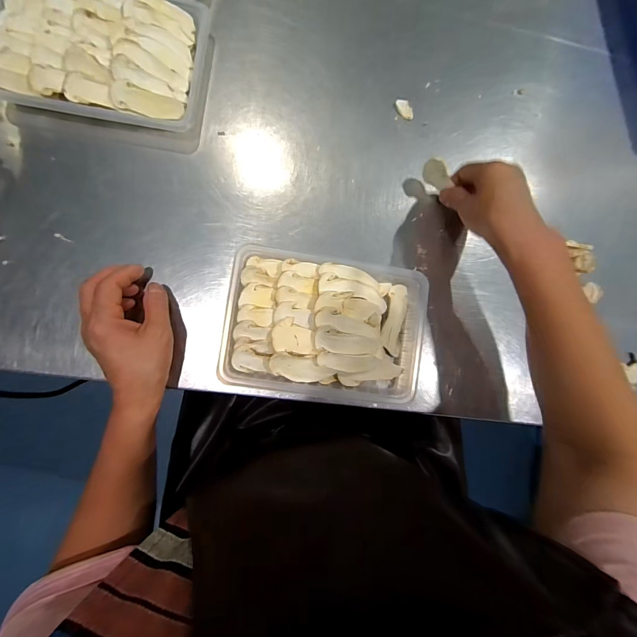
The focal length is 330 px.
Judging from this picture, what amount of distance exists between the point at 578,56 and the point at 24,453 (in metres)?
1.660

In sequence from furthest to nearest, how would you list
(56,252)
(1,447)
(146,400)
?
1. (1,447)
2. (56,252)
3. (146,400)

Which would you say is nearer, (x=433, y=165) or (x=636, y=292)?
(x=433, y=165)

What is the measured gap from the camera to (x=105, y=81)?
0.332 m

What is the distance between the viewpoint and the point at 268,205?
14.50 inches

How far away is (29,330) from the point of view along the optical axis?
330 mm

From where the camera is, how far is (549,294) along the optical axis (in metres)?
0.289

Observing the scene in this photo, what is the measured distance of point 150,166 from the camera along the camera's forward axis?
1.168ft

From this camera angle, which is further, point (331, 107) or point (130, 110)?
point (331, 107)

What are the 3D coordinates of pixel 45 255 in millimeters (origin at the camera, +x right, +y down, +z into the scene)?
(-280, -65, 339)

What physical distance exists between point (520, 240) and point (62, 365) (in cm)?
45.6

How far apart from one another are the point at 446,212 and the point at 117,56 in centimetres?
38.3

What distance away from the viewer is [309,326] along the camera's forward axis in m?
0.343

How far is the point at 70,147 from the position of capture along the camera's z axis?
1.140 feet

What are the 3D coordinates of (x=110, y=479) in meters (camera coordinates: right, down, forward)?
(-0.189, 0.147, 0.301)

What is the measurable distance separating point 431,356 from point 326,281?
0.153 metres

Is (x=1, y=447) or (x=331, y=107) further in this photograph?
(x=1, y=447)

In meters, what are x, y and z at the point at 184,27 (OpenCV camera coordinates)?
(-0.143, -0.309, 0.351)

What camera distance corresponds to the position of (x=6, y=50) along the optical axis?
0.320 m

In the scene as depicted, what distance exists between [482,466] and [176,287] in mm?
443

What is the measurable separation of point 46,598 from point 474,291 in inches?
19.02

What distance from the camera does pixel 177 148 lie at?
14.25 inches

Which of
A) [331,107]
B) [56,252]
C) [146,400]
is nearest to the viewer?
[146,400]
